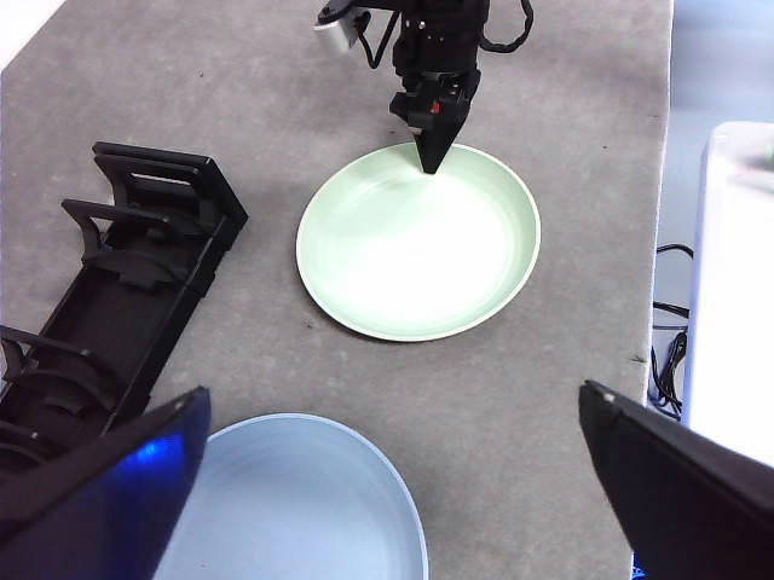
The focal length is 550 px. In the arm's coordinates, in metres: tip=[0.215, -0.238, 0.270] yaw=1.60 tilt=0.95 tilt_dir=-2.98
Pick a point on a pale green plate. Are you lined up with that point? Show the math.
Pale green plate: pixel (409, 254)
Going straight down, the gripper lands at: (474, 554)
Gap right in the picture ≈ -0.034 m
Gap up in the picture ≈ 0.230 m
Picture right, in the arm's axes = (cos(yaw), sin(yaw)) = (cos(1.60), sin(1.60)) = (-0.029, 1.000)
Picture up, in the arm's axes = (-sin(yaw), cos(yaw)) = (-1.000, -0.029)
Move = gap right · picture right + gap up · picture up = -0.034 · (-0.029, 1.000) + 0.230 · (-1.000, -0.029) = (-0.229, -0.041) m
Goal = tip + move = (0.215, -0.238) + (-0.229, -0.041) = (-0.014, -0.279) m
Length of the move = √((-0.229)² + (-0.041)²) = 0.233 m
Lined up (within 0.02 m)? 0.233 ≥ 0.02, so no
